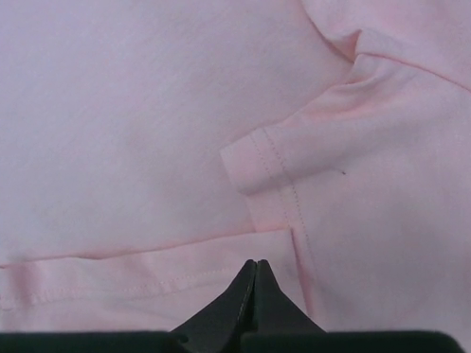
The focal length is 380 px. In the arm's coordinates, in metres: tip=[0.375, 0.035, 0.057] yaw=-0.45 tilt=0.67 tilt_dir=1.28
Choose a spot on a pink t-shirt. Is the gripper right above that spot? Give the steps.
Pink t-shirt: at (370, 141)
Spot straight below the gripper: (268, 243)
Offset right in the image ≈ 0.045 m
Offset up in the image ≈ 0.049 m
Image right, in the arm's axes = (cos(yaw), sin(yaw)) = (cos(-0.45), sin(-0.45)) = (0.900, -0.435)
Image up, in the arm's axes = (-sin(yaw), cos(yaw)) = (0.435, 0.900)
Move = offset right × image right + offset up × image up = 0.045 × (0.900, -0.435) + 0.049 × (0.435, 0.900) = (0.062, 0.025) m
New position = tip + move = (0.375, 0.035) + (0.062, 0.025) = (0.437, 0.060) m
Length of the move = √(0.062² + 0.025²) = 0.067 m
Lined up (within 0.02 m)? 0.067 ≥ 0.02, so no
